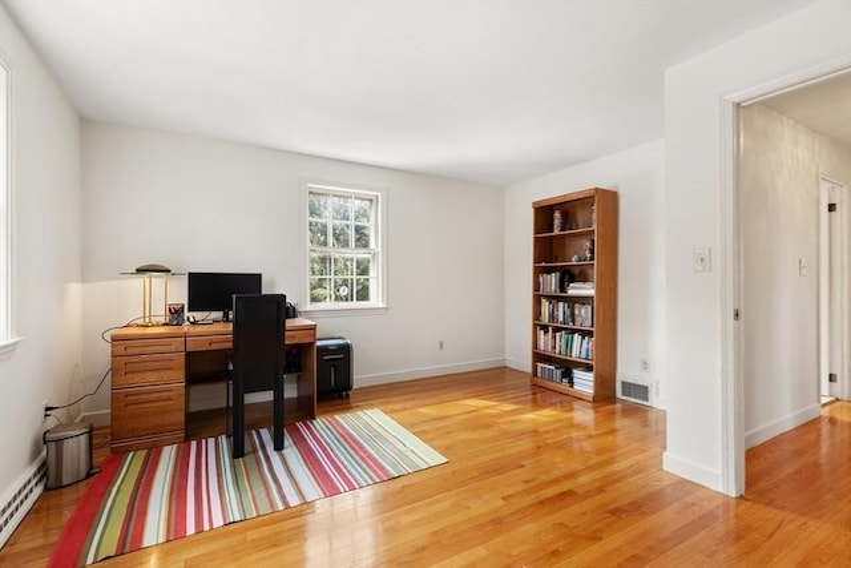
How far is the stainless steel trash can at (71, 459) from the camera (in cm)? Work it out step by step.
Edges: (67, 424), (67, 486)
Actual size: about 35.6 cm
Size in pixels = 486 - 424 = 62 px
Focal length: about 390 px
Distance from the camera = focal length * actual size / size in pixels = 390 * 35.6 / 62 = 223.9 cm
